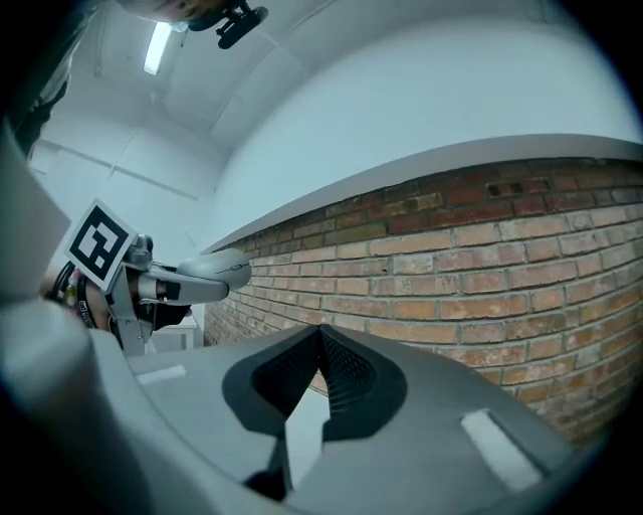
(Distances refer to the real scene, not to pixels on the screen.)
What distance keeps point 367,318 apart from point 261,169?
3.083ft

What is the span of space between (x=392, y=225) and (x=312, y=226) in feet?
1.060

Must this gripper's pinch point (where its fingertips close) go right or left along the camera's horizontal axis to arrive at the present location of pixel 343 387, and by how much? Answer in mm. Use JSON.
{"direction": "right", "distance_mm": 20}

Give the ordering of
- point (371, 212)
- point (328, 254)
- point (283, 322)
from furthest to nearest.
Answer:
1. point (283, 322)
2. point (328, 254)
3. point (371, 212)

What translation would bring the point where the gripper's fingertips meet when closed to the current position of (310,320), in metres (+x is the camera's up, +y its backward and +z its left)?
(-0.191, -0.426, 0.033)

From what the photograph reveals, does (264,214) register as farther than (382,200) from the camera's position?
Yes

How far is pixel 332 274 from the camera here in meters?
0.522

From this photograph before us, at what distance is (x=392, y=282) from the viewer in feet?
1.290

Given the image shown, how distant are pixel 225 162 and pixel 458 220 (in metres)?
2.788

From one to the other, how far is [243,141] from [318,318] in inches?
89.16

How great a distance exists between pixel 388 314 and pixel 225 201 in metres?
1.486

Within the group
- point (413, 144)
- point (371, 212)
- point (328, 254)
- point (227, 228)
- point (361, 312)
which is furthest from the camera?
point (227, 228)

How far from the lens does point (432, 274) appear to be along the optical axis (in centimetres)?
33.3

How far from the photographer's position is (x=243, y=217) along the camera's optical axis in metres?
0.788

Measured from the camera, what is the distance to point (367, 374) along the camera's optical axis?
0.201 feet

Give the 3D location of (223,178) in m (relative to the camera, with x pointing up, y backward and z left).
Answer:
(0.987, -1.662, 1.282)

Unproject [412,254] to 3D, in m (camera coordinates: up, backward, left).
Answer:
(-0.002, -0.374, -0.245)

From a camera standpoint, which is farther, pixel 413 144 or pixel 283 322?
pixel 283 322

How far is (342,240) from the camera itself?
52.7cm

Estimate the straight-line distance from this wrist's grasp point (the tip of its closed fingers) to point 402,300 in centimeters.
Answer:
34.7

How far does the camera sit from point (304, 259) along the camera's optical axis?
62.1 centimetres

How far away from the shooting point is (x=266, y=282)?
756mm

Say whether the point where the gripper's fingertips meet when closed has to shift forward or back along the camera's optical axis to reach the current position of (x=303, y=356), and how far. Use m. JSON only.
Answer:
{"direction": "back", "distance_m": 0.019}

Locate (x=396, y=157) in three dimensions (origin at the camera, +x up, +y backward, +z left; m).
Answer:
(0.231, -0.305, -0.178)

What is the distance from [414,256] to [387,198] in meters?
0.206

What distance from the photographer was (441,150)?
24.8cm

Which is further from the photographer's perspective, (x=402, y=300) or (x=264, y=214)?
(x=264, y=214)
